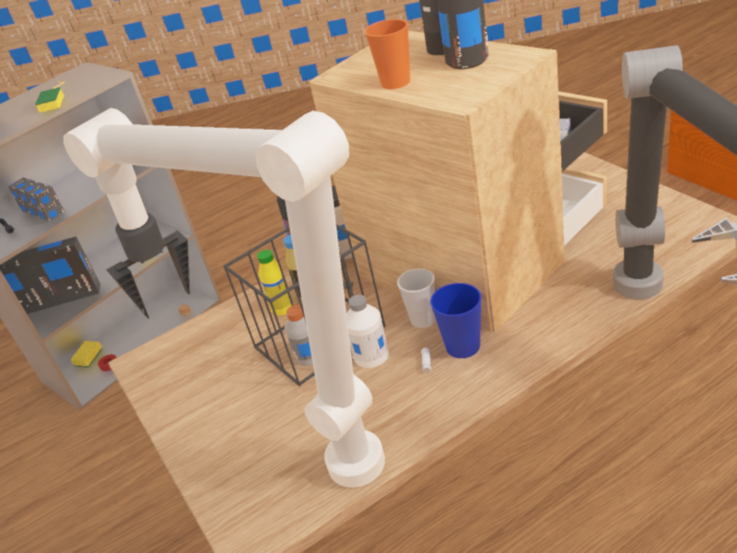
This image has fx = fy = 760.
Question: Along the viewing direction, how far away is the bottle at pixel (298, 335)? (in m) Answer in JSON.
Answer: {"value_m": 1.35}

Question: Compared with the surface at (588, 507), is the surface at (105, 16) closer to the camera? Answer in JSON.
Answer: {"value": false}

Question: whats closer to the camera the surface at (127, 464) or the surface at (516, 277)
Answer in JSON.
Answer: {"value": "surface at (516, 277)"}

